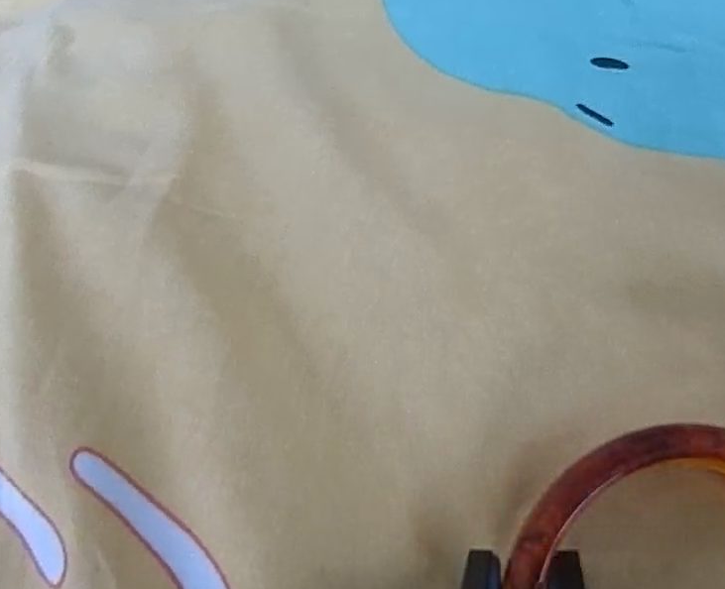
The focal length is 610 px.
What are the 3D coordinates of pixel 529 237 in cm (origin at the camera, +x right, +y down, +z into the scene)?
(4.2, -1.5, 15.4)

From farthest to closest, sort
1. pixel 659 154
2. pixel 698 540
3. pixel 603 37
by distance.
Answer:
pixel 603 37
pixel 659 154
pixel 698 540

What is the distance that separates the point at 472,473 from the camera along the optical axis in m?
0.123

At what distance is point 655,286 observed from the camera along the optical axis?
0.140 m

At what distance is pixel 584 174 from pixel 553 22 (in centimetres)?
9.1

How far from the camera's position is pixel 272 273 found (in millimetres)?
158

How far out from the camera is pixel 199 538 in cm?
12.1

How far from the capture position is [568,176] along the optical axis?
0.538 ft

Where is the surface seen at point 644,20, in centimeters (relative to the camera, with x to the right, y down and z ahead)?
(10.6, -11.9, 21.5)

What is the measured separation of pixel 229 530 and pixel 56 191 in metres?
0.134

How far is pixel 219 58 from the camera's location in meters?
0.223

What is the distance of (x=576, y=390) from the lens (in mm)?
129

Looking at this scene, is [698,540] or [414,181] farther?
[414,181]

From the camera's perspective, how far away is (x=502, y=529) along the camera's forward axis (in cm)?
11.6

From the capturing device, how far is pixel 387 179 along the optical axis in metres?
0.172

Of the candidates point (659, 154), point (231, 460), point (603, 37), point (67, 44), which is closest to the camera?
point (231, 460)

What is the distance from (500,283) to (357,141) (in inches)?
2.65

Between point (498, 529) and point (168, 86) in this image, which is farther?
point (168, 86)

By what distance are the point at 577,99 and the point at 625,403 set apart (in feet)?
0.354

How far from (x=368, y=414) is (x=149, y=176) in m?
0.109

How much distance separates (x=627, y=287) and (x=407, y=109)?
9.2 centimetres

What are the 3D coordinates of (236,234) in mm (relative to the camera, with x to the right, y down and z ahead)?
(-35, -17, 167)

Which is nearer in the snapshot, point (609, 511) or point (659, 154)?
point (609, 511)
